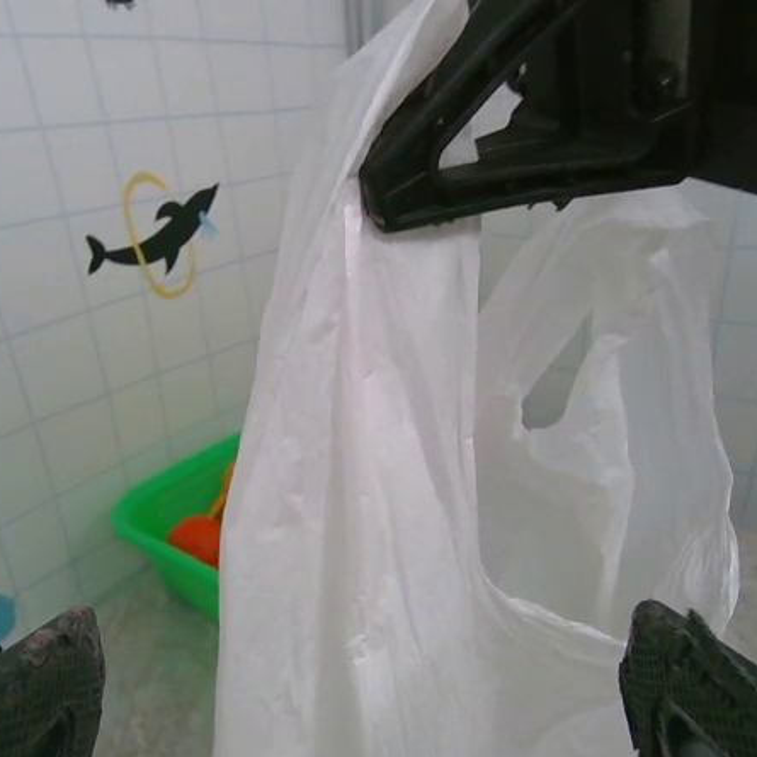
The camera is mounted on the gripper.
For the fingers to line up with the bag located at x=392, y=684, the hand should shift 0.7 centimeters to the right.
Projected onto the approach axis, the distance from the fingertips to the bag located at x=392, y=684 comes to 3.1 centimeters.
For pointing at the bag located at x=392, y=684, the required shift in the wrist image is down.
